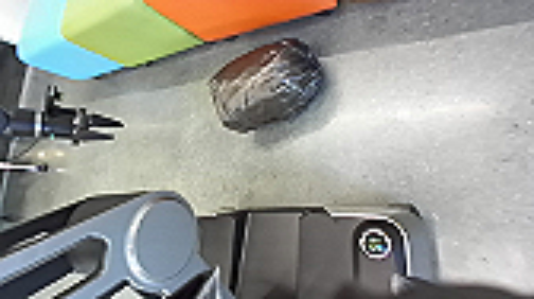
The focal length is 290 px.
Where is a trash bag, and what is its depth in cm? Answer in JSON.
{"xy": [268, 87], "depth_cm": 85.1}
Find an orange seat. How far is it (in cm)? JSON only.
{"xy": [239, 14], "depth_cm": 98.4}
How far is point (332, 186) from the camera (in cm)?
90.5
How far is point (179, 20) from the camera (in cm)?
105.1
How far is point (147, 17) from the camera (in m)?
1.046
